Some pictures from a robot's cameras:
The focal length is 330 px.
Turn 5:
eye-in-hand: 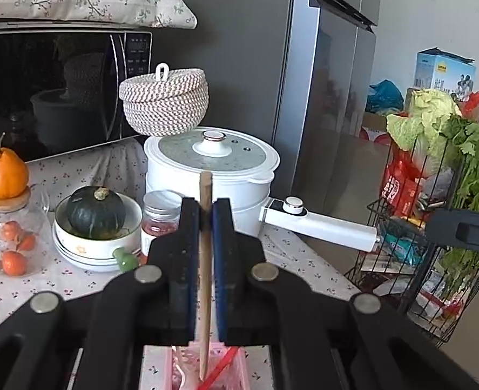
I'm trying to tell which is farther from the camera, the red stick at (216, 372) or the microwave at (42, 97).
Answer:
the microwave
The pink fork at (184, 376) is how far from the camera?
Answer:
321 mm
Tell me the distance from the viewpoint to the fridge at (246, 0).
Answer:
688 mm
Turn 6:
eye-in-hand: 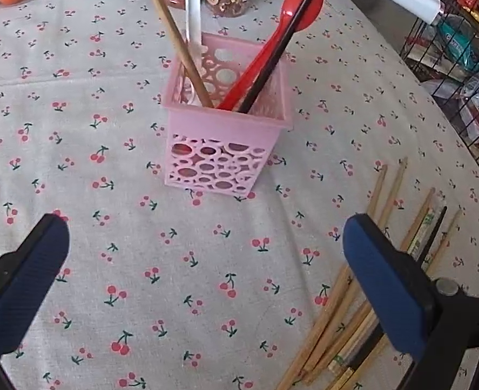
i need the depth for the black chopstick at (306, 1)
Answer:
185 mm
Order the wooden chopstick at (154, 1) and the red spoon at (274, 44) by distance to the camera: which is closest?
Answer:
the wooden chopstick
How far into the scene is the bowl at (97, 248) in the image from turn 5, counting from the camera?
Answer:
462 mm
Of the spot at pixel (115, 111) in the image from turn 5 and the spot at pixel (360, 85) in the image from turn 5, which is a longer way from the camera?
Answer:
the spot at pixel (360, 85) in the image from turn 5
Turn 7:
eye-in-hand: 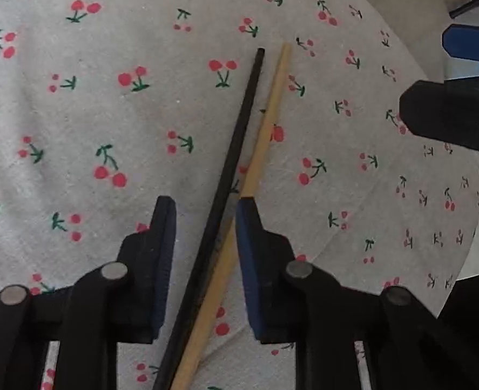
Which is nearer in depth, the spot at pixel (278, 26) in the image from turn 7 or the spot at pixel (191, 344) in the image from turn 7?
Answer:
the spot at pixel (191, 344) in the image from turn 7
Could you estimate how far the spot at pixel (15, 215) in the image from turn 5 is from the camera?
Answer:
411 mm
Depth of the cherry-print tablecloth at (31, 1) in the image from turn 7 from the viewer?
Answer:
114 mm
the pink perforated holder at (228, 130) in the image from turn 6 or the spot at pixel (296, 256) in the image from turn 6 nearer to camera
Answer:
the pink perforated holder at (228, 130) in the image from turn 6
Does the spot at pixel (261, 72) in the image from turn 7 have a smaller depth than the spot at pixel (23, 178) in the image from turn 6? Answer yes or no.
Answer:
yes
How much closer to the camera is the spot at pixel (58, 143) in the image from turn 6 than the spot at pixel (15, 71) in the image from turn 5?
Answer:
180 mm
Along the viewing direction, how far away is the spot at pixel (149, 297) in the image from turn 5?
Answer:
77 mm
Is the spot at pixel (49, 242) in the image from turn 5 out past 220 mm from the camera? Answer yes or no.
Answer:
yes
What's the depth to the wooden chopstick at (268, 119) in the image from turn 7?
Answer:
153 mm
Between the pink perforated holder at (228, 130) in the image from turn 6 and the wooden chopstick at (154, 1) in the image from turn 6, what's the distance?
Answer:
89 mm
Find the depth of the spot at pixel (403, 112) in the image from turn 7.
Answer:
98 mm
